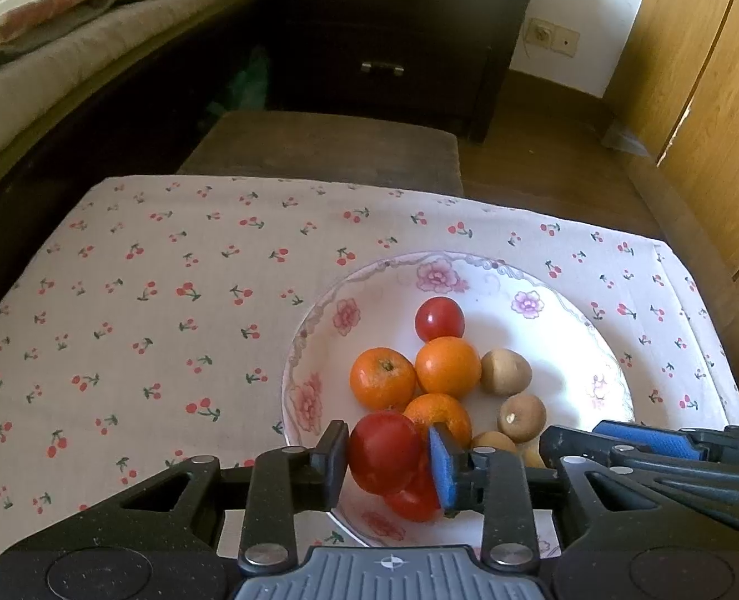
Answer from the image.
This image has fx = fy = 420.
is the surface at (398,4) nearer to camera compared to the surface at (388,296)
No
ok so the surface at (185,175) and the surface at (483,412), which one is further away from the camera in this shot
The surface at (185,175)
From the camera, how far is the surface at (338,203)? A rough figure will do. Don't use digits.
Thirty-two centimetres
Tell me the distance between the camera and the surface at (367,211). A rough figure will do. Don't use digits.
Thirty-one centimetres
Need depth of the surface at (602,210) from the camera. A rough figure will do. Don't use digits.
Eighty-seven centimetres
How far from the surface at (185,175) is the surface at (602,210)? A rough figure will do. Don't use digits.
Ninety centimetres
